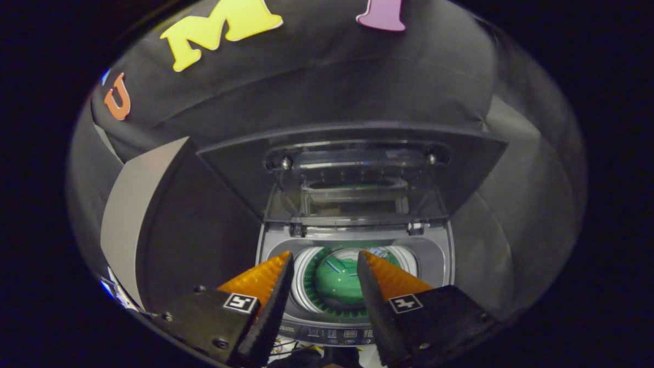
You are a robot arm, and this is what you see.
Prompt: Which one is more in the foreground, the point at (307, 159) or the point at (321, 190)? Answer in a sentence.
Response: In the depth comparison of the point at (307, 159) and the point at (321, 190), the closer one is the point at (307, 159).

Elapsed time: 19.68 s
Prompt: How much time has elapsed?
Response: 19.68 s

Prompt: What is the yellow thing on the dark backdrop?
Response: It is a yellow letter M.

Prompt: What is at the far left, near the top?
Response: An orange letter U.

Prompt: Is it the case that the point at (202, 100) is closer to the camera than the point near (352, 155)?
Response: no

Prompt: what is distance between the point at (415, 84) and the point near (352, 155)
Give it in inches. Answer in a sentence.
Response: As the crow flies, the point at (415, 84) to the point near (352, 155) is 19.8 inches.

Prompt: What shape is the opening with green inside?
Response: The opening is round.

